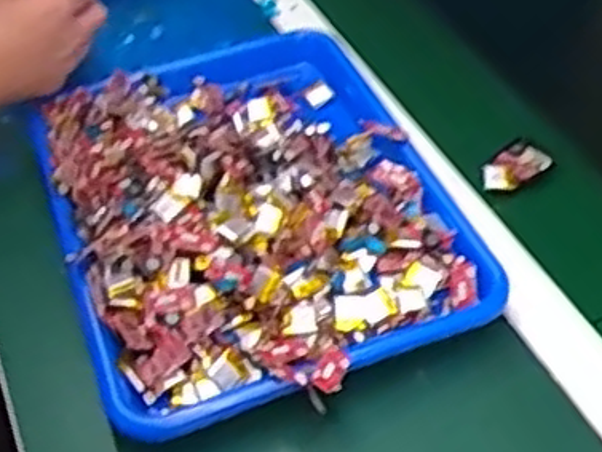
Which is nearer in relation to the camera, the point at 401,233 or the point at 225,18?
the point at 401,233

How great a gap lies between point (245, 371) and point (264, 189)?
0.127m

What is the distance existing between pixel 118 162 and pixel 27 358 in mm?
265

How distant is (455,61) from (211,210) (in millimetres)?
500

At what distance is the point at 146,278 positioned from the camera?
0.572 metres

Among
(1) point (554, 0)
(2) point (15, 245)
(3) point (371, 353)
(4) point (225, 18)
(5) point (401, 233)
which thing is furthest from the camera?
(1) point (554, 0)

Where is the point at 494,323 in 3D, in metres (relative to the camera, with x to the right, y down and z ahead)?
(0.114, 0.058, 0.550)

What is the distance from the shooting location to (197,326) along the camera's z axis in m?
0.543

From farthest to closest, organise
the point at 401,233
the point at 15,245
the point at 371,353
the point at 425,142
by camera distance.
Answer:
the point at 15,245, the point at 425,142, the point at 401,233, the point at 371,353

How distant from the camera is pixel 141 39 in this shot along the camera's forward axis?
31.68 inches

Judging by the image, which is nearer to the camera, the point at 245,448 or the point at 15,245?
the point at 245,448

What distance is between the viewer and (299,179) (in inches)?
24.30

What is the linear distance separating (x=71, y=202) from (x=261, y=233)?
12.8 cm

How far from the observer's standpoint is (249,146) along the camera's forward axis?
61.3 centimetres

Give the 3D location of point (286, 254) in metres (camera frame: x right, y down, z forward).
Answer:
(-0.009, 0.018, 0.599)

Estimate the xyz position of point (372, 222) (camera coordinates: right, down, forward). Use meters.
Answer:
(0.047, -0.002, 0.611)

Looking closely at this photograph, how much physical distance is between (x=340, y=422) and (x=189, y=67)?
32.4 cm

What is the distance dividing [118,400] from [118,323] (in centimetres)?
5.2

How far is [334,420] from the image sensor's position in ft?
1.783

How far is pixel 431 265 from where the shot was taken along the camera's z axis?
0.581 meters

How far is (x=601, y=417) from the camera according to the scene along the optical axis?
1.803 feet

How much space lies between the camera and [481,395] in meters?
0.553

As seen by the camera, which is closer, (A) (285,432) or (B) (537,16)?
(A) (285,432)
